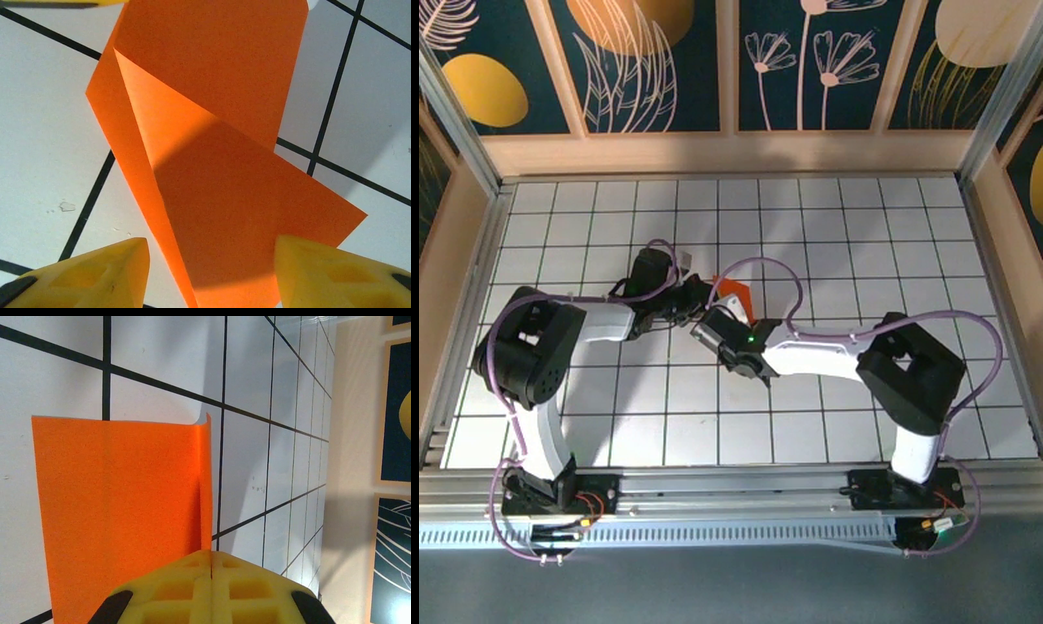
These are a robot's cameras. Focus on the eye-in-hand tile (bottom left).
Operator: Suppose you drive the end effector forward by 10 mm. Would you still come up short of the sheet at pixel [115, 508]?
Robot: Yes.
Operator: What lateral offset do the fingertips have to make up to be aligned with the sheet at pixel [115, 508]?
Robot: 42 mm left.
Operator: Relative to the claw's center line in the wrist camera, how far up or down is the sheet at pixel [115, 508]?
Robot: 6 mm up.
